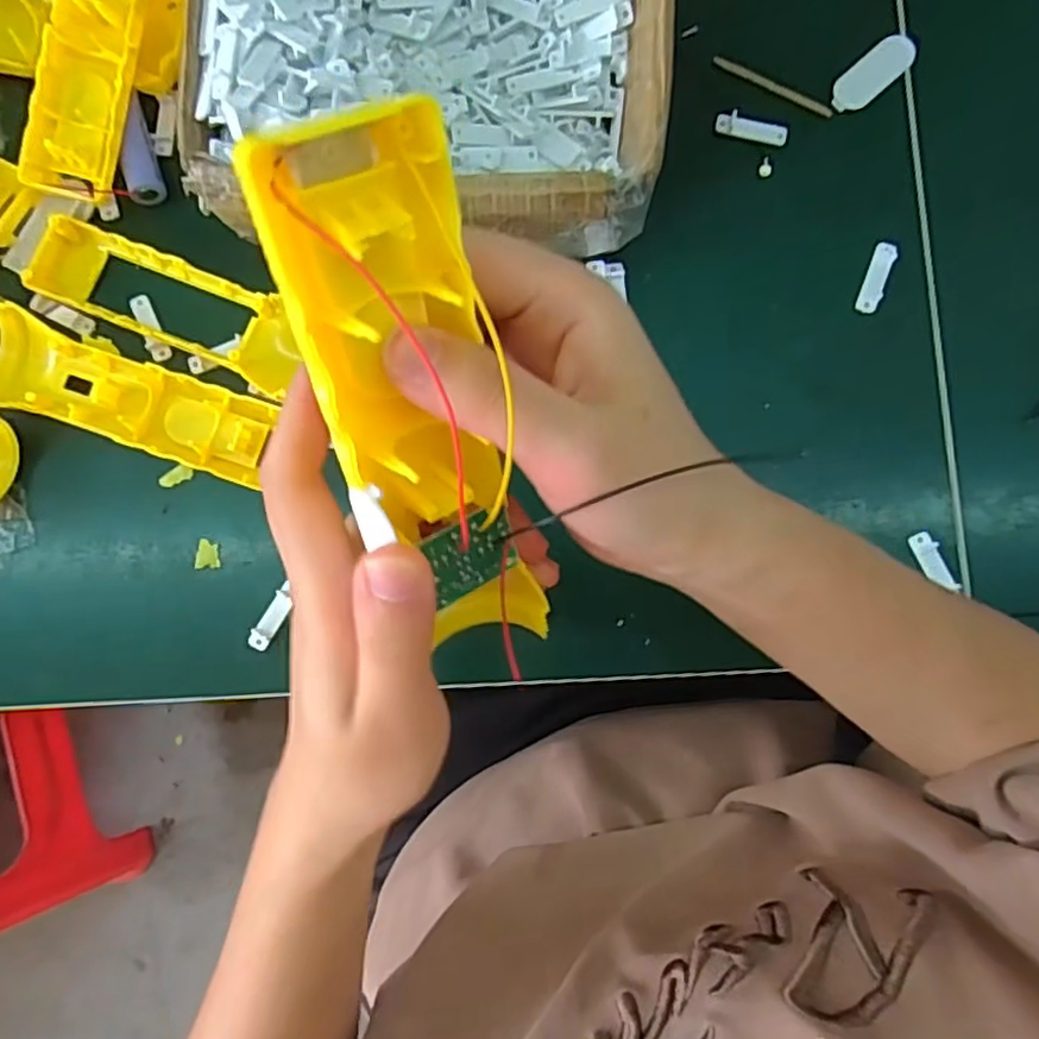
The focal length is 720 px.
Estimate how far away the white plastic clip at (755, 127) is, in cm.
37.8
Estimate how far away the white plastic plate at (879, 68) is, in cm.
37.9
